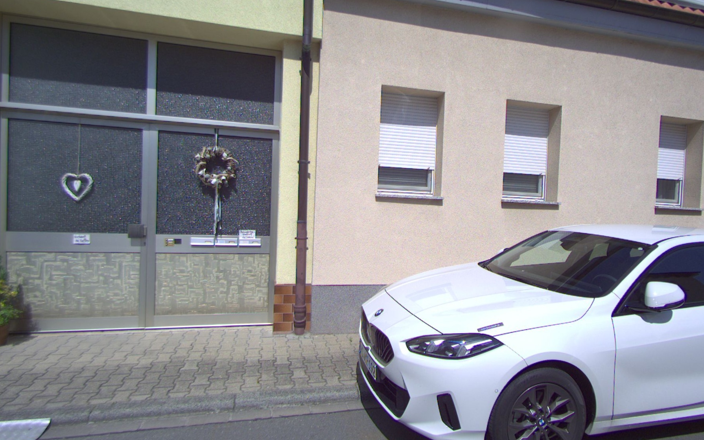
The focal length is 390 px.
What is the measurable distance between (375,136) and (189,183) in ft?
7.58

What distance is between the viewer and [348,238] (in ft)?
15.2

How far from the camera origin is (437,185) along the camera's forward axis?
15.9 feet

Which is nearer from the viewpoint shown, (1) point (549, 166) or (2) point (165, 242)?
(2) point (165, 242)

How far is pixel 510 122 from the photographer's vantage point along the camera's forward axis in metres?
5.36

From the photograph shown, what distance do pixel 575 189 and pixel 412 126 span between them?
2440 millimetres

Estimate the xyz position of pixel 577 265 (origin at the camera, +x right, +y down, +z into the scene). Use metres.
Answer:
(2.41, 0.46, 4.08)

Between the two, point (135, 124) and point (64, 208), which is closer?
point (135, 124)

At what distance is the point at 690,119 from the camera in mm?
5839

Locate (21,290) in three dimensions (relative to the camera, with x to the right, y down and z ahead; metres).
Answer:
(-3.62, 0.74, 4.36)

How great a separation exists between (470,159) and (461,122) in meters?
0.47

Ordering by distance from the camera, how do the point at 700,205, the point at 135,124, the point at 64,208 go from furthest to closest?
1. the point at 700,205
2. the point at 64,208
3. the point at 135,124

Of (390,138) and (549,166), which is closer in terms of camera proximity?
(390,138)

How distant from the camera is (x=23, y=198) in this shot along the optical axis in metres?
4.64

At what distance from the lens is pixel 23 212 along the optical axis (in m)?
4.74

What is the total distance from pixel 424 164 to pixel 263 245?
7.52ft

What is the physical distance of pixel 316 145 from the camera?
4.53 meters

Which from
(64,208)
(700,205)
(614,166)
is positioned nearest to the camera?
(64,208)

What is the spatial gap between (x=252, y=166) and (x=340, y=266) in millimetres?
1590

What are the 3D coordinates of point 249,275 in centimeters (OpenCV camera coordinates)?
(-125, 64, 477)

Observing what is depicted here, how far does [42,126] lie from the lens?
4.88m

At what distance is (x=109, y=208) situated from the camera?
4.48m

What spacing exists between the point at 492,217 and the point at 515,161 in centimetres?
93
